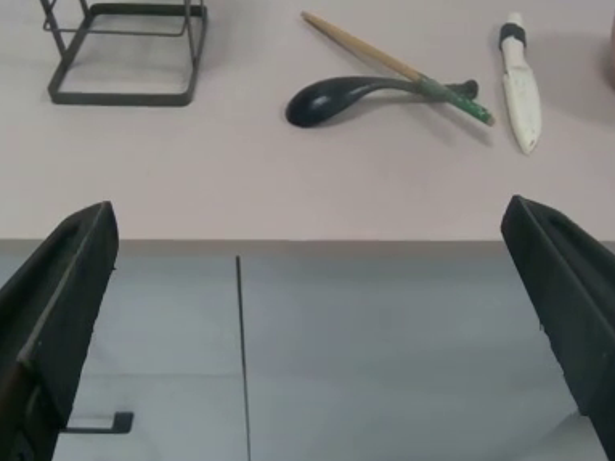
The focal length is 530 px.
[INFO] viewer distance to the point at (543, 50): 523 mm
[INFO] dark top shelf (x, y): Can't see any dark top shelf
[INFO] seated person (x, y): No seated person visible
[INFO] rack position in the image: (122, 97)
